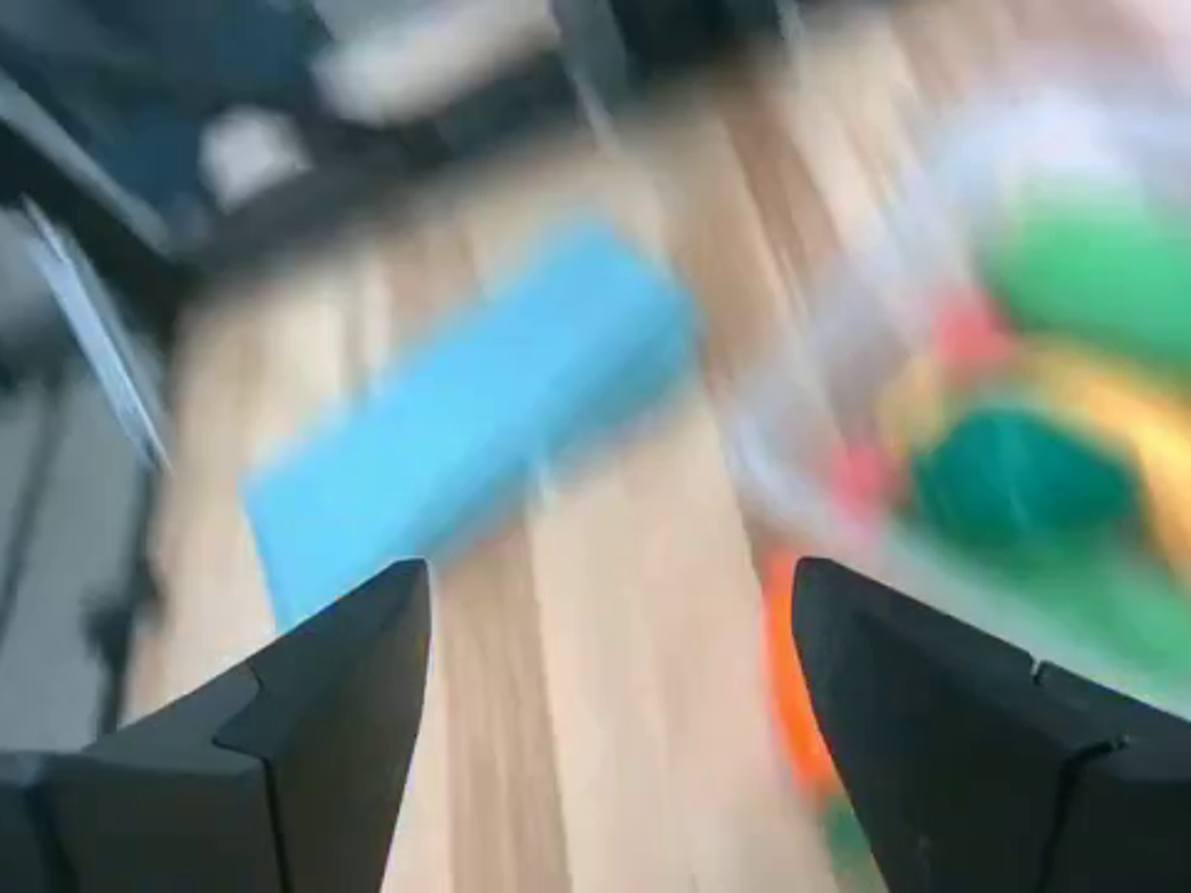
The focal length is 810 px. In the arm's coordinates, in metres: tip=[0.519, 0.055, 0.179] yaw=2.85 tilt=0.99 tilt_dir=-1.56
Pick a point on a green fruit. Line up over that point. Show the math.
Green fruit: pixel (1115, 276)
Going straight down, the gripper lands at: (820, 803)
Gap right in the image ≈ 0.120 m
Gap up in the image ≈ 0.134 m
Image right, in the arm's axes = (cos(yaw), sin(yaw)) = (cos(2.85), sin(2.85)) = (-0.958, 0.287)
Image up, in the arm's axes = (-sin(yaw), cos(yaw)) = (-0.287, -0.958)
Move = gap right × image right + gap up × image up = 0.120 × (-0.958, 0.287) + 0.134 × (-0.287, -0.958) = (-0.153, -0.094) m
Target = tip + move = (0.519, 0.055) + (-0.153, -0.094) = (0.366, -0.039) m
Length of the move = √((-0.153)² + (-0.094)²) = 0.180 m
Lined up to begin with (within 0.02 m)? 0.180 ≥ 0.02, so no
